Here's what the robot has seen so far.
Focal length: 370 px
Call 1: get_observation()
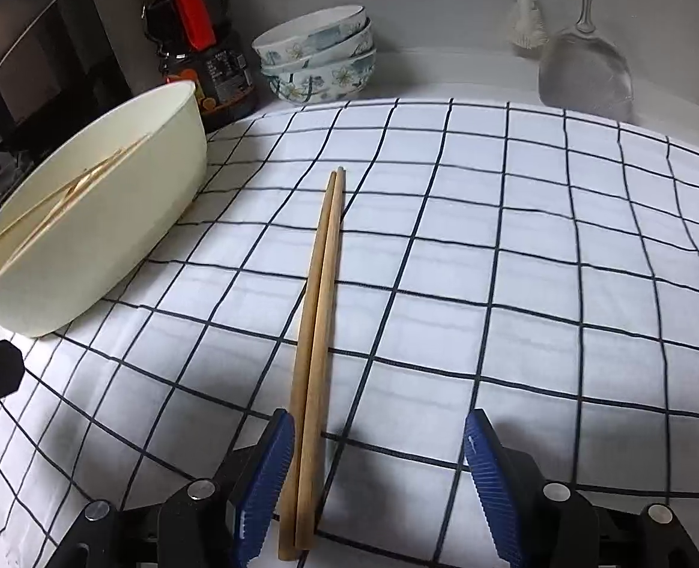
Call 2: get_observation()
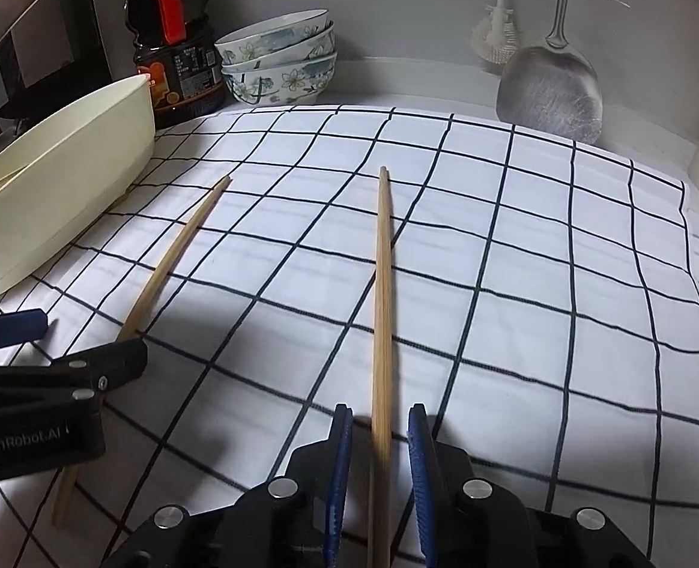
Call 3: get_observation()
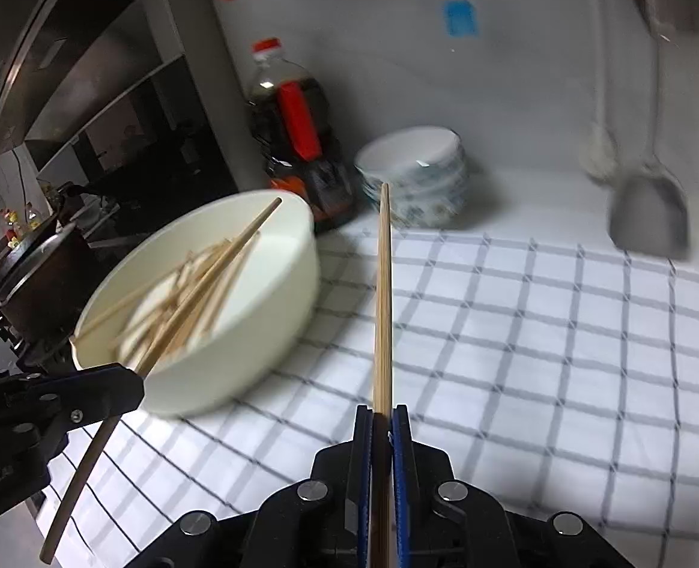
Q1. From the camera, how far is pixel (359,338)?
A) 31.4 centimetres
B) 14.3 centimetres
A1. A

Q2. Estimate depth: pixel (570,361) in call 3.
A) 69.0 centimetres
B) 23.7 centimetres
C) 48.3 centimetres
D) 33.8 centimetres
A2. B

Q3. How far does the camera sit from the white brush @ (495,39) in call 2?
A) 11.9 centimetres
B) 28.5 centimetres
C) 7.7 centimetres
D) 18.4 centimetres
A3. B

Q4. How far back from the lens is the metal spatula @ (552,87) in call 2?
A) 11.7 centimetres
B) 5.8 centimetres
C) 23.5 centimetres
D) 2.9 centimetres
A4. C

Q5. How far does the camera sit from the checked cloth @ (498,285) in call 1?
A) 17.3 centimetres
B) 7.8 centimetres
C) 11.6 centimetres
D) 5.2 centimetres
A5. A

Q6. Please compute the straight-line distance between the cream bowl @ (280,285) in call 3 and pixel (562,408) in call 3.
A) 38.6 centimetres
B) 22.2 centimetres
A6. B

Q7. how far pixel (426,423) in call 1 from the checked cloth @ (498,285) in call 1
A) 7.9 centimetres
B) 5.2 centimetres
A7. A

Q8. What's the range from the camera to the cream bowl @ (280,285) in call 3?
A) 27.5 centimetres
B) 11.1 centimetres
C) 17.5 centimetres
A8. A

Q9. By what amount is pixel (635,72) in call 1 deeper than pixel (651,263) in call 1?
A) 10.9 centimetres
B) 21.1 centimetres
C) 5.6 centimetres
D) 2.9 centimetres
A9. A

